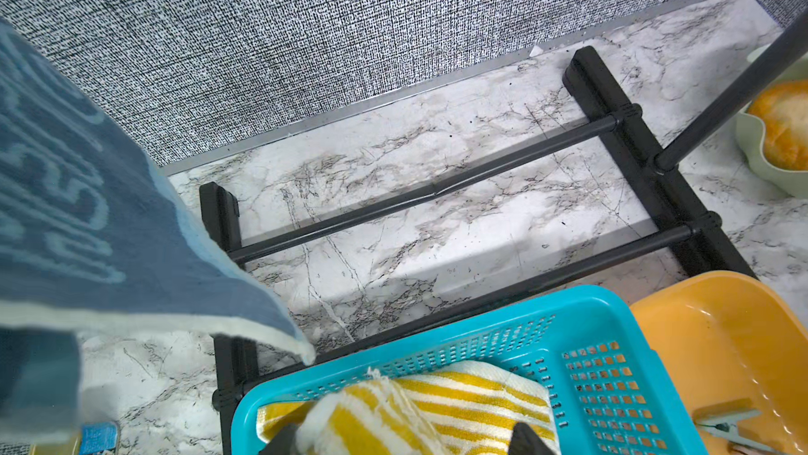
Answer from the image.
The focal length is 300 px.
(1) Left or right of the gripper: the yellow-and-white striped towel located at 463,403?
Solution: right
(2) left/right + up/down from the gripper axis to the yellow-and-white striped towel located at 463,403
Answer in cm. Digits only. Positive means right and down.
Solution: (5.6, 13.4)
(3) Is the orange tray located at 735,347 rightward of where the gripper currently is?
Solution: Yes.
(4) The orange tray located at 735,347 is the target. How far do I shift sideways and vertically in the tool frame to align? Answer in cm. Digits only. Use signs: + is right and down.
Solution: (35.0, 12.6)
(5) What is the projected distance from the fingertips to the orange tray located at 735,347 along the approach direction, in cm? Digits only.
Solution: 18.3
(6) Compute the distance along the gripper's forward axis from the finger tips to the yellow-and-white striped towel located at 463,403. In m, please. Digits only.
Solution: 0.123
